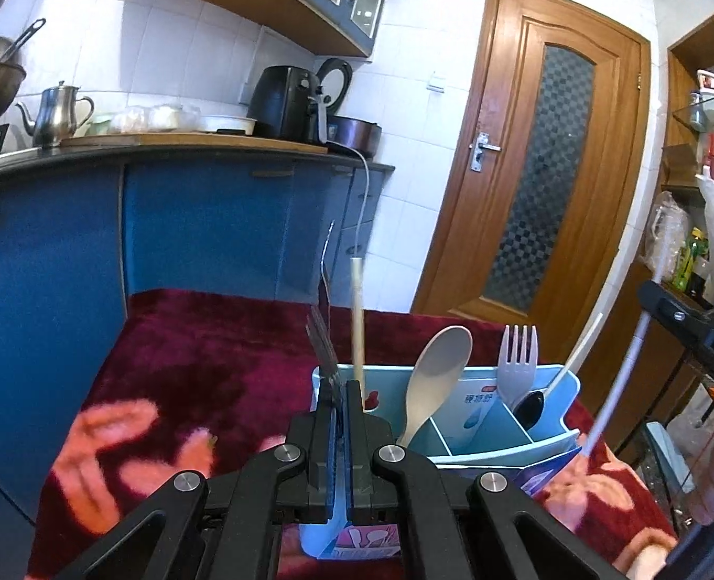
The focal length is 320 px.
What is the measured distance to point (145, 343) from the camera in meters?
0.283

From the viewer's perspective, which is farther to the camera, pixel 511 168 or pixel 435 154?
pixel 435 154

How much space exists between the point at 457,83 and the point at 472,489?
155.6 cm

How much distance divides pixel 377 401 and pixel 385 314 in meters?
0.299

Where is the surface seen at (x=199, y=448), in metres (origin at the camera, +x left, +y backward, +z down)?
(0.117, -0.202, 0.118)

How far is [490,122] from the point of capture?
3.899ft

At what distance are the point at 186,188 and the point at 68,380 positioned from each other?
377 millimetres

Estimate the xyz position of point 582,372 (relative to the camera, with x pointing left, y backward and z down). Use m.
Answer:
(-1.062, -1.211, 0.370)

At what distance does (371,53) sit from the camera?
1257mm

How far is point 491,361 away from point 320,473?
0.399 meters

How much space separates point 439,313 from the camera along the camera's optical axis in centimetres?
154.2

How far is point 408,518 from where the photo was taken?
5.4cm

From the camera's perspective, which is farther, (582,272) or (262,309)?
(582,272)

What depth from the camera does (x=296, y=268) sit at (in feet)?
3.197

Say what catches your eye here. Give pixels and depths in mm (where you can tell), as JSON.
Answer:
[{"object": "tan chopstick", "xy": [357, 312]}, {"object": "tabletop", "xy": [203, 364], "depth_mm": 284}, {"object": "white plastic fork", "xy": [520, 359], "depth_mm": 183}, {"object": "beige spoon", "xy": [436, 370], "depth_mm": 164}, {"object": "black spoon", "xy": [531, 407], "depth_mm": 198}]

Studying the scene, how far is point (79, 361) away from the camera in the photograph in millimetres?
355

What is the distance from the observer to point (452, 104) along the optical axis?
1.240 m

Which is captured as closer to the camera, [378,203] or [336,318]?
[336,318]
